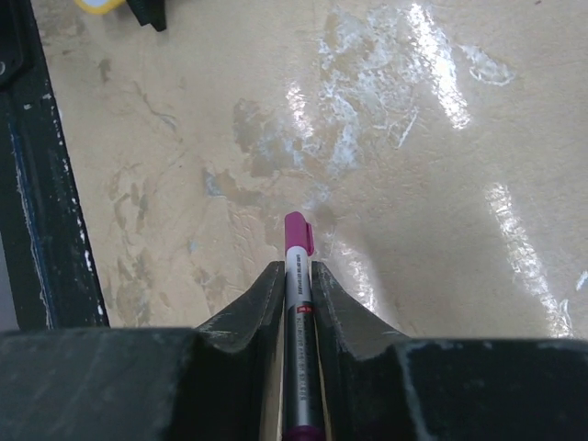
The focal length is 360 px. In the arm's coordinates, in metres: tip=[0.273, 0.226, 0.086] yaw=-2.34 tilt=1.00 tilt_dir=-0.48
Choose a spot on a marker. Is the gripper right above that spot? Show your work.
Marker: at (303, 420)
Going straight down, the gripper lands at: (299, 269)
Gap right in the image ≈ 0.027 m
Gap up in the image ≈ -0.032 m
Image right, in the arm's axes = (cos(yaw), sin(yaw)) = (cos(-2.34), sin(-2.34)) = (-0.696, -0.718)
Image up, in the arm's axes = (-sin(yaw), cos(yaw)) = (0.718, -0.696)
Move = gap right × image right + gap up × image up = 0.027 × (-0.696, -0.718) + (-0.032) × (0.718, -0.696) = (-0.042, 0.003) m
New position = tip + move = (0.273, 0.226) + (-0.042, 0.003) = (0.231, 0.229) m
Length of the move = √((-0.042)² + 0.003²) = 0.042 m
Lined up (within 0.02 m)? 0.042 ≥ 0.02, so no
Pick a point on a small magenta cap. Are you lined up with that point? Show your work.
Small magenta cap: at (299, 230)
Going straight down, the gripper lands at: (299, 269)
Gap right in the image ≈ -0.012 m
Gap up in the image ≈ 0.017 m
Image right, in the arm's axes = (cos(yaw), sin(yaw)) = (cos(-2.34), sin(-2.34)) = (-0.696, -0.718)
Image up, in the arm's axes = (-sin(yaw), cos(yaw)) = (0.718, -0.696)
Move = gap right × image right + gap up × image up = -0.012 × (-0.696, -0.718) + 0.017 × (0.718, -0.696) = (0.021, -0.003) m
New position = tip + move = (0.273, 0.226) + (0.021, -0.003) = (0.294, 0.223) m
Length of the move = √(0.021² + (-0.003)²) = 0.021 m
Lined up (within 0.02 m)? 0.021 ≥ 0.02, so no
